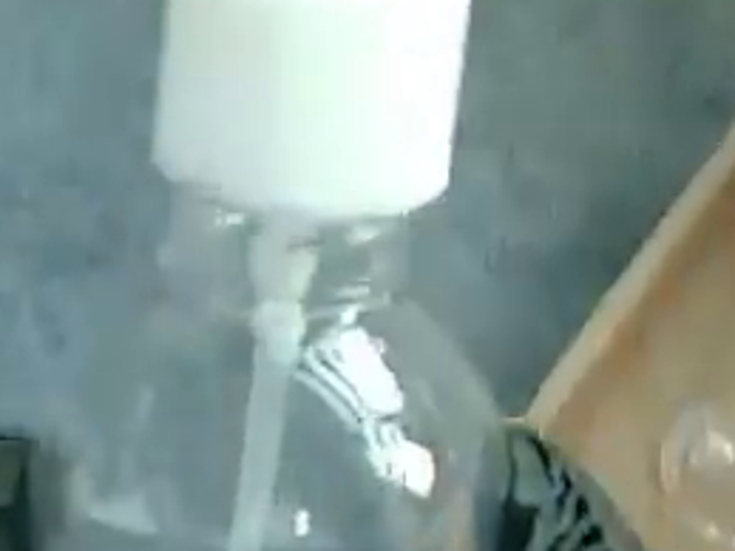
camera range to the spot at (24, 61): 343 millimeters
distance from camera to the spot at (639, 487): 286 millimeters
farther object (the spot at (532, 1) | the spot at (347, 174)): the spot at (532, 1)
camera-to-spot at (248, 393) distance: 108 millimeters
